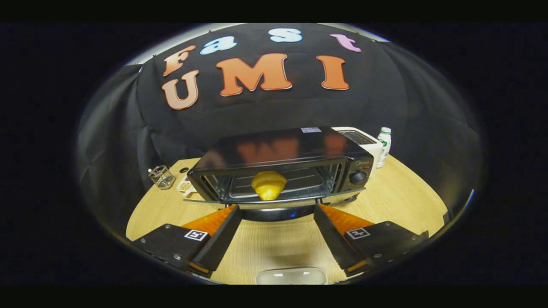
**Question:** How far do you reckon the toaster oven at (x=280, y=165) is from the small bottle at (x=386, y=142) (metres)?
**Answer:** 0.483 metres

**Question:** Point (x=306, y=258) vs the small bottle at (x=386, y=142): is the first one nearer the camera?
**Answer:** yes

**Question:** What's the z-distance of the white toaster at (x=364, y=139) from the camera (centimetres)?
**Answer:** 45.0 centimetres

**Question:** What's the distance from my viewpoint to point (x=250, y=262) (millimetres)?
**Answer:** 223 millimetres

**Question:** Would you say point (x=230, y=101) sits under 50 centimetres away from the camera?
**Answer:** no

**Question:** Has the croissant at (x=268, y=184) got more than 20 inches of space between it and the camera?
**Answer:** no

